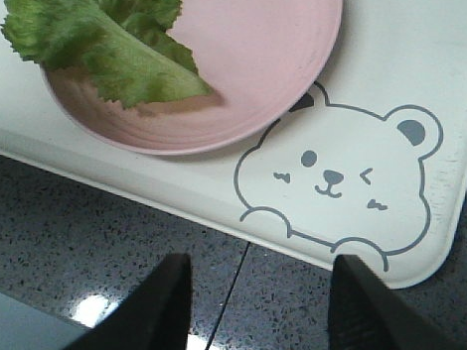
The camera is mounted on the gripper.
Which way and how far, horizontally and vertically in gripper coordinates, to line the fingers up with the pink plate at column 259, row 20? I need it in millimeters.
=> Right by 1mm, up by 46mm.
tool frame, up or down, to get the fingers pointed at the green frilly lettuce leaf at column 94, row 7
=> Up.
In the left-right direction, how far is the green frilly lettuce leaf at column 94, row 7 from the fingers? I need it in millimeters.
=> Left by 103mm.
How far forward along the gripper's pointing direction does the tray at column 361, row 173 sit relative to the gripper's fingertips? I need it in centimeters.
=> 15.9cm.
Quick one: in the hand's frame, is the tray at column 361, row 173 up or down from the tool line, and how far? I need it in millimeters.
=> Down by 33mm.
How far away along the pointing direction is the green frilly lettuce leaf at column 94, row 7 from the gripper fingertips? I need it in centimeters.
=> 22.6cm.
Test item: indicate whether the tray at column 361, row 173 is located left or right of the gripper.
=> Right.
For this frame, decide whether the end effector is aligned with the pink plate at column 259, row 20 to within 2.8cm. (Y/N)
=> N.
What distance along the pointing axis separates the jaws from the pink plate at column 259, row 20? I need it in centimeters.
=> 23.5cm.
